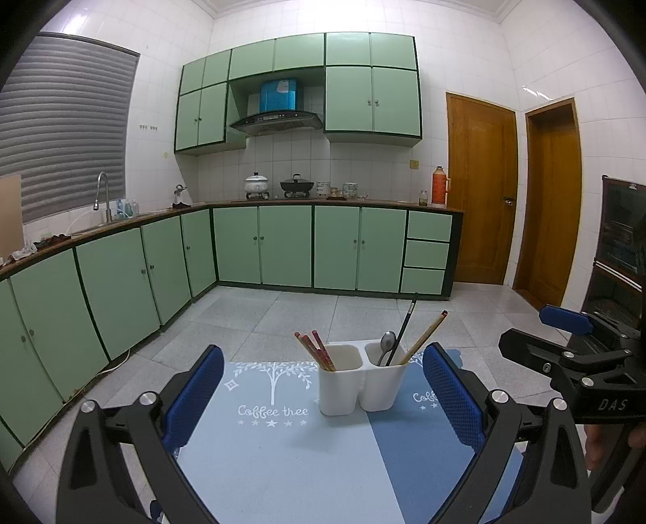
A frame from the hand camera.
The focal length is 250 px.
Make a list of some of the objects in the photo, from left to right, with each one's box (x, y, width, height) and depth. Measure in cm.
green kitchen cabinet: [141, 216, 50, 109]; 142.7 cm
green kitchen cabinet: [180, 209, 36, 88]; 185.5 cm
green kitchen cabinet: [213, 206, 48, 77]; 203.7 cm
green kitchen cabinet: [259, 205, 53, 82]; 197.9 cm
green kitchen cabinet: [314, 206, 46, 84]; 190.7 cm
green kitchen cabinet: [325, 66, 48, 65]; 163.9 cm
green kitchen cabinet: [357, 207, 49, 86]; 185.4 cm
green kitchen cabinet: [372, 67, 49, 69]; 157.9 cm
metal spoon: [377, 331, 19, 35]; 42.5 cm
brown wooden door: [447, 94, 71, 190]; 199.3 cm

